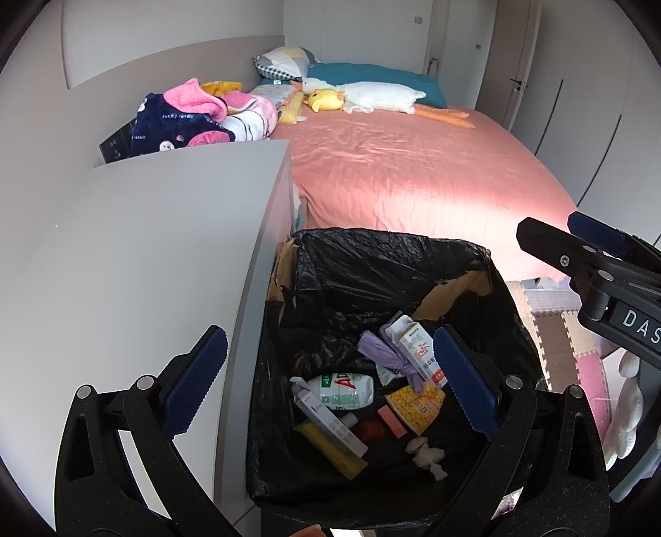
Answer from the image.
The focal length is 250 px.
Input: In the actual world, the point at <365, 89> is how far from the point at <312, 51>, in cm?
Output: That's roughly 151.0 cm.
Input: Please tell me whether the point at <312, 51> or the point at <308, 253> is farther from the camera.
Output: The more distant is the point at <312, 51>.
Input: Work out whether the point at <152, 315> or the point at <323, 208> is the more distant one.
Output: The point at <323, 208>, by depth.
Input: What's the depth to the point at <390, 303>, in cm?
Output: Roughly 47.0 cm from the viewpoint.
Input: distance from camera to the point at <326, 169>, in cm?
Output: Approximately 83.6 cm.
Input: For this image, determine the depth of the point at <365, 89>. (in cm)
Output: Somewhere near 126.4 cm.
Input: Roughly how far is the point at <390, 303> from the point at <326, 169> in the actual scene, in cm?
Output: About 55.5 cm, straight-line.
